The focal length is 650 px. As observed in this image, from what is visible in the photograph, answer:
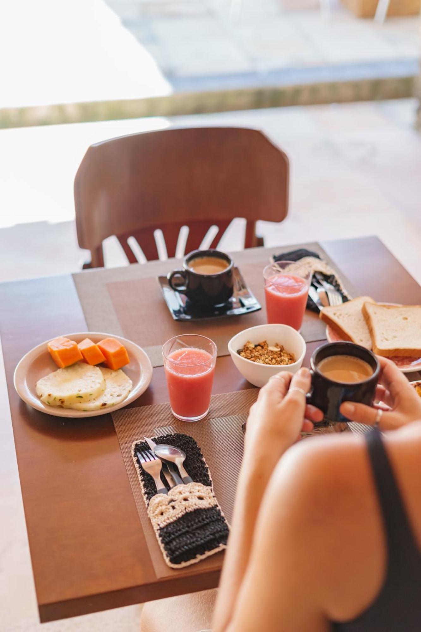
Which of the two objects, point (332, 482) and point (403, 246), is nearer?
point (332, 482)

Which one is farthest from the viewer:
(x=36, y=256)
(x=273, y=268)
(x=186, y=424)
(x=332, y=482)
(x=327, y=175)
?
(x=327, y=175)

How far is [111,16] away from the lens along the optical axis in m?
4.68

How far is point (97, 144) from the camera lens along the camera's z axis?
5.57 ft

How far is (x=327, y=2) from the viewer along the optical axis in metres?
5.03

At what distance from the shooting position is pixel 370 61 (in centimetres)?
528

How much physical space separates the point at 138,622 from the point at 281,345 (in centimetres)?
86

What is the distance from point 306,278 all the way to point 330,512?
0.91 m

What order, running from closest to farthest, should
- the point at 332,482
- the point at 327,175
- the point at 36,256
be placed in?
the point at 332,482 < the point at 36,256 < the point at 327,175

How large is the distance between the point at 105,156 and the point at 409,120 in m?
3.61

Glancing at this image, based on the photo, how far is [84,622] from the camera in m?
1.60

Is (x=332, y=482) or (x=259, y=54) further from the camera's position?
(x=259, y=54)

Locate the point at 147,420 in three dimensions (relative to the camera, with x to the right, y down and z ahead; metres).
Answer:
(-0.11, 0.17, 1.08)

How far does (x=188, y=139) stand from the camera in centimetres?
183

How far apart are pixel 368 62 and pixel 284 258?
4362 millimetres

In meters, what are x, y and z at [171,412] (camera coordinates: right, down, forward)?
(-0.07, 0.16, 1.10)

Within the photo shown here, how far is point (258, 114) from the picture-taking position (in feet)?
16.0

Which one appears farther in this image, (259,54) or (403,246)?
(259,54)

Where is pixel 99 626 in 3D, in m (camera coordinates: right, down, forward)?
(-0.27, 0.76, 1.59)

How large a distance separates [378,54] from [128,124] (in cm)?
217

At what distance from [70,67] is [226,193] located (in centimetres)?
335

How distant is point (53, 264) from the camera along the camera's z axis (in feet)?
10.2

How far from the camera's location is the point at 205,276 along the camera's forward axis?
1.32m
